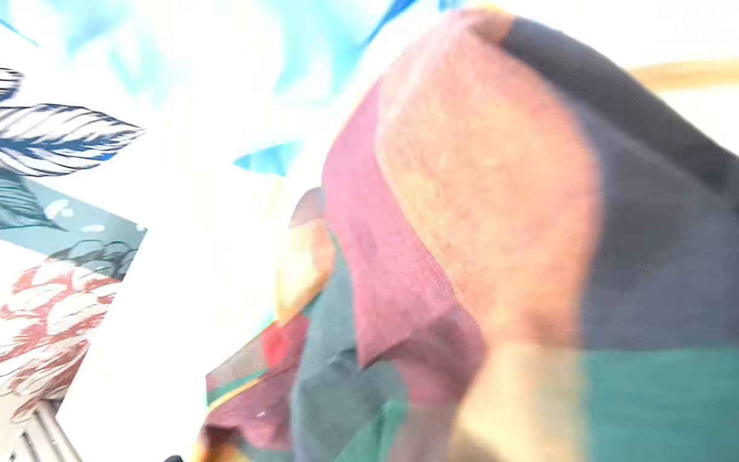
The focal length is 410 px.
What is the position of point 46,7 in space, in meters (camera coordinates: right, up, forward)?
(-0.153, 0.099, 0.206)

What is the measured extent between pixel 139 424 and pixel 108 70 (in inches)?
15.24

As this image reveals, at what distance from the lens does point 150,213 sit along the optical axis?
0.702 meters

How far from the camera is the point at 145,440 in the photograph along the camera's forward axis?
0.452m

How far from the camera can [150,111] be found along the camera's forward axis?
239 mm

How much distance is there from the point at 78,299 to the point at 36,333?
0.064 meters

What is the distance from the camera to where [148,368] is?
49.9 centimetres

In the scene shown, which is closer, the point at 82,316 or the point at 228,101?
the point at 228,101

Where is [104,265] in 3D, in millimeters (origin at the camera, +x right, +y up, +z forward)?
(-412, -51, 665)

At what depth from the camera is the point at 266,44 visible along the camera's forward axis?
0.274m

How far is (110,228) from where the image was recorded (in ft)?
2.178

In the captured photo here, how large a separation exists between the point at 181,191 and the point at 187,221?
0.066m

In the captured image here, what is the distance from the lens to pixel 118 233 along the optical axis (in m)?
0.674

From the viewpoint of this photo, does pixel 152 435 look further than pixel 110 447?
No

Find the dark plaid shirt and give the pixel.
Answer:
(565, 322)

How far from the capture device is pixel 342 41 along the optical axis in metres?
0.325

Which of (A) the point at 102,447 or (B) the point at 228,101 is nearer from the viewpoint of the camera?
(B) the point at 228,101

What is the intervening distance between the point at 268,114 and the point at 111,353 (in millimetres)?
449
